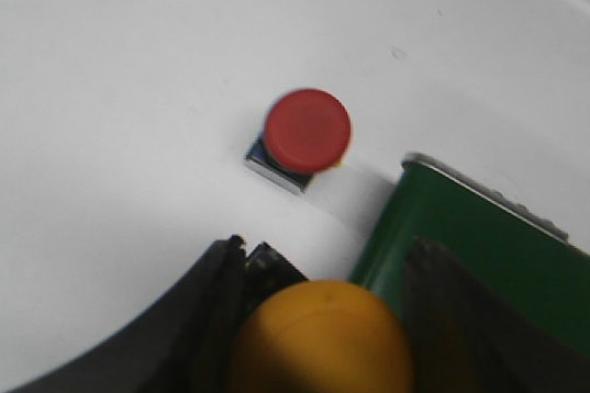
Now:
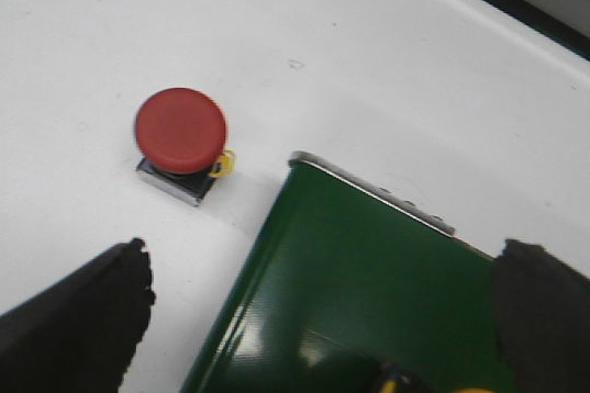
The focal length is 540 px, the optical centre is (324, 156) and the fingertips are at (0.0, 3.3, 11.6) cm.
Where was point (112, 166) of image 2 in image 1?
[218, 152]
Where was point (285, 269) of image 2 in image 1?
[396, 270]
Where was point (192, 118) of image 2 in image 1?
[321, 121]
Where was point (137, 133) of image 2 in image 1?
[267, 133]
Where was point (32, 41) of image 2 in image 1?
[144, 24]
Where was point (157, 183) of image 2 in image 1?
[262, 171]
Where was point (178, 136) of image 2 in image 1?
[303, 137]
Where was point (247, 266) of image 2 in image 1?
[359, 267]
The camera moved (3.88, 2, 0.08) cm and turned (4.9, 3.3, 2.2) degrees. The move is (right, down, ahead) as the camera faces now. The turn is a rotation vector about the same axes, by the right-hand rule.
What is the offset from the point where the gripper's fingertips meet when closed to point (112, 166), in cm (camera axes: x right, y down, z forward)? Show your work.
In image 1: (218, 152)
Lens distortion: small
Without the rotation = (218, 152) rotated by (-4.9, -3.3, -2.2) degrees = (186, 203)
Disparity in x = 186 - 112 = 74 px
Pixels from centre = 186 - 324 = -138 px
Depth = (focal length · move right - pixels from centre · move ahead) / disparity = (540 · 3.88 - (-138) · 0.08) / 74 = (2095.2 - (-11.04)) / 74 = 2106.24 / 74 = 28.5 cm
Right of the camera = (x - centre x) · depth / focal length = (112 - 324) · 28.5 / 540 = -11.2 cm
Down from the camera = (y - centre y) · depth / focal length = (166 - 156) · 28.5 / 540 = 0.5 cm
From the fingertips = (right, down, depth) - fingertips = (-11.2, 0.5, 28.5) - (0.0, 3.3, 11.6) = (-11.2, -2.8, 16.9) cm
Between the fingers? no
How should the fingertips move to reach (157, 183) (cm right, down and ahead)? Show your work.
In image 1: (262, 171)
Lens distortion: small
Without the rotation = (262, 171) rotated by (-4.9, -3.3, -2.2) degrees = (231, 221)
Disparity in x = 231 - 157 = 74 px
Pixels from centre = 231 - 324 = -93 px
Depth = (focal length · move right - pixels from centre · move ahead) / disparity = (540 · 3.88 - (-93) · 0.08) / 74 = (2095.2 - (-7.44)) / 74 = 2102.64 / 74 = 28.4 cm
Right of the camera = (x - centre x) · depth / focal length = (157 - 324) · 28.4 / 540 = -8.8 cm
Down from the camera = (y - centre y) · depth / focal length = (183 - 156) · 28.4 / 540 = 1.4 cm
From the fingertips = (right, down, depth) - fingertips = (-8.8, 1.4, 28.4) - (0.0, 3.3, 11.6) = (-8.8, -1.9, 16.8) cm
Between the fingers? no
